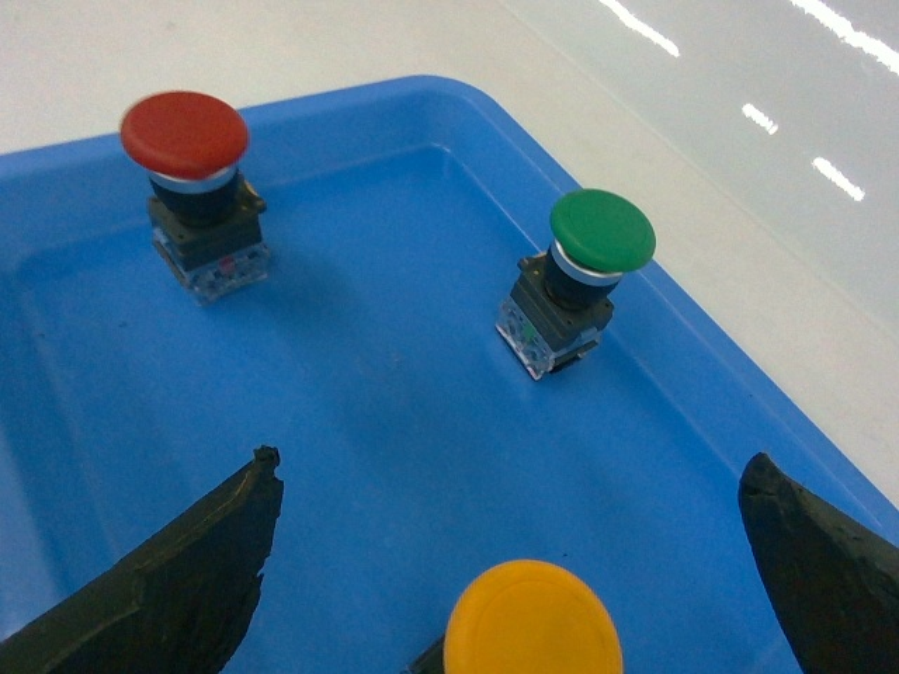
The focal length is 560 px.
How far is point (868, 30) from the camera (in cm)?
31.3
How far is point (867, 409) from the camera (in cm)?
28.4
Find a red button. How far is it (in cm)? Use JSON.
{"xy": [183, 134], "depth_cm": 17.9}
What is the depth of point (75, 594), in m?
0.067
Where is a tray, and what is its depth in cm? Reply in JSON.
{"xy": [436, 466], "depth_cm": 21.4}
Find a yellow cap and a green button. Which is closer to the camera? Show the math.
Yellow cap: at (528, 618), depth ≈ 11.9 cm
Green button: at (604, 232), depth ≈ 19.5 cm
Compare the depths: 11.9 < 19.5
Answer: yellow cap
